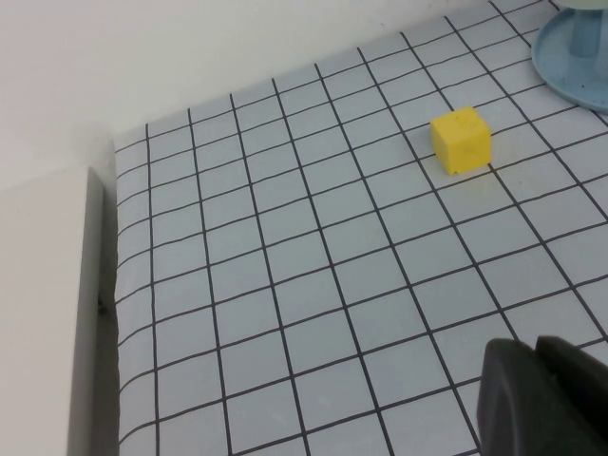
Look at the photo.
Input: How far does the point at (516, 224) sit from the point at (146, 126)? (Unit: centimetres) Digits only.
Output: 42
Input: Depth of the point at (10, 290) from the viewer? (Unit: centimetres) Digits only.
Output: 57
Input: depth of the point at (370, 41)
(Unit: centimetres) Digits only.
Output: 65
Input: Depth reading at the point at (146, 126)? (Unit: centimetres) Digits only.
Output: 66
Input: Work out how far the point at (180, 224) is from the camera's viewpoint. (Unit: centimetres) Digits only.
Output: 53
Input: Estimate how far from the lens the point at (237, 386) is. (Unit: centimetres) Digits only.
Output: 40
